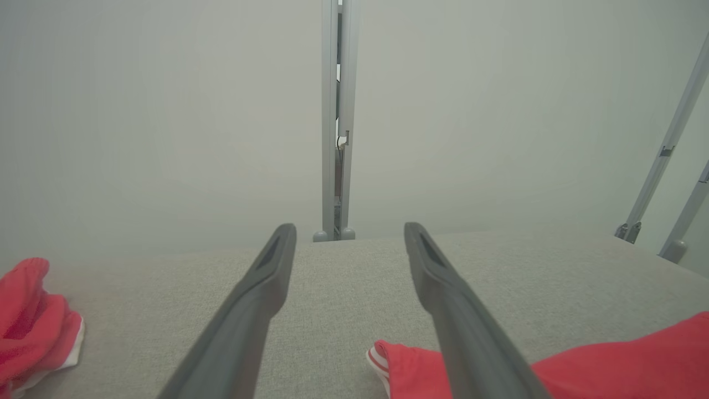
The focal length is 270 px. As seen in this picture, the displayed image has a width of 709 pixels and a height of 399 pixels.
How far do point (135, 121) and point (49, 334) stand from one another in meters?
0.479

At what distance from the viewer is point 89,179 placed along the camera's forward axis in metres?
0.572

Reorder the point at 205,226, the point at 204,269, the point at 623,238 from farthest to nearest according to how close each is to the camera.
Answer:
the point at 623,238 → the point at 205,226 → the point at 204,269

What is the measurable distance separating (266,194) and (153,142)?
0.253 meters

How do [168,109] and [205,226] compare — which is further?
[205,226]

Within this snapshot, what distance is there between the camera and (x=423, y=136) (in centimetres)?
67.4

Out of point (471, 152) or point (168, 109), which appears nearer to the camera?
point (168, 109)

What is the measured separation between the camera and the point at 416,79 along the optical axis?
61.7 cm

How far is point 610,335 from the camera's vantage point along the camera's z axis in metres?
0.263

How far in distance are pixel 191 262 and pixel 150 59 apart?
42.0 cm

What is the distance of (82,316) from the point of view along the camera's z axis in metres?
0.270

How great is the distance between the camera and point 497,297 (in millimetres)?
312

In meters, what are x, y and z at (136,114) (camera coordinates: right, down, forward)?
(-0.438, -0.200, 0.540)

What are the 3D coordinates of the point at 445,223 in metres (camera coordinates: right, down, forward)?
(0.271, 0.032, 0.797)

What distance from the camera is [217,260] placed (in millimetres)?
379

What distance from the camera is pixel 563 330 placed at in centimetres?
26.9

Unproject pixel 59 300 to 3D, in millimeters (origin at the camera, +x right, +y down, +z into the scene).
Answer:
(-294, 87, 260)

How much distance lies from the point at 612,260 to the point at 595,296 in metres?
0.146

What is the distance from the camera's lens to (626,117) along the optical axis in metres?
0.736

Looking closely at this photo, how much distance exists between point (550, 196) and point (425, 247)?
3.016ft

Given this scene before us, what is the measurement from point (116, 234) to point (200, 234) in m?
0.189

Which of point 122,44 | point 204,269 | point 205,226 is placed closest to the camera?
point 204,269
